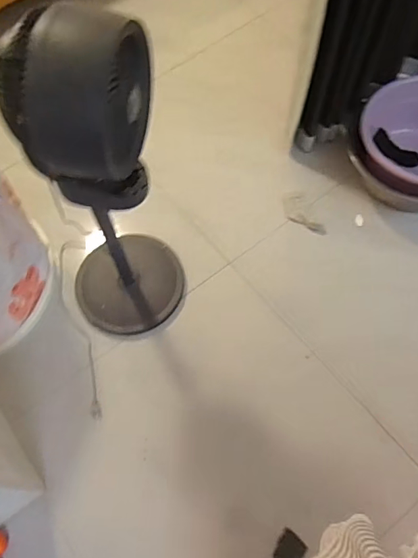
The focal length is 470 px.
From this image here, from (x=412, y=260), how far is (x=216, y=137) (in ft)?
2.457

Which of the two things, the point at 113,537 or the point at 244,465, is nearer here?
the point at 113,537

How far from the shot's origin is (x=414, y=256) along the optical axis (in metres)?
1.443

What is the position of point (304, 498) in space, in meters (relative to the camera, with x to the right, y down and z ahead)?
(0.259, 0.601, 1.259)

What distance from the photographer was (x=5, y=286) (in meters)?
1.227

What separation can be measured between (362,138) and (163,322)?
80.5 centimetres

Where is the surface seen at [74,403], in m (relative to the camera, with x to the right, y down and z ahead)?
(-0.365, 0.338, 1.242)

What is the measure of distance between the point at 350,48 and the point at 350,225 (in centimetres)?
48.9

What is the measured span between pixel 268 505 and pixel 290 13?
67.25 inches

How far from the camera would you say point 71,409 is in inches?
48.60

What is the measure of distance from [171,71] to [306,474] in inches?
57.82

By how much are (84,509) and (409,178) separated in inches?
51.88

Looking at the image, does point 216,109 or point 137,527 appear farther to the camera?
point 216,109

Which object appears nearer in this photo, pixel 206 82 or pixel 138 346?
pixel 138 346

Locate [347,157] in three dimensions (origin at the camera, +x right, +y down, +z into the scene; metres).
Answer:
(0.440, -0.387, 1.525)

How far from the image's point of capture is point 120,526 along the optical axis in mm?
1162

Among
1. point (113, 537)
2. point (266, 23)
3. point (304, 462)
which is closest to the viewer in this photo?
point (113, 537)

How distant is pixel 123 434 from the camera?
4.045ft

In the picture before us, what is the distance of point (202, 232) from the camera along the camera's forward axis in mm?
1476

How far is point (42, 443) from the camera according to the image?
4.020ft

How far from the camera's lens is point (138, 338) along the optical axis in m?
1.344

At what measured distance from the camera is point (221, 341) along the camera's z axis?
1.363 meters

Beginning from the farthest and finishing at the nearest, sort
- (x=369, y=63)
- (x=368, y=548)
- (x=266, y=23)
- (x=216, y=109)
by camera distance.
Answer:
1. (x=266, y=23)
2. (x=216, y=109)
3. (x=369, y=63)
4. (x=368, y=548)
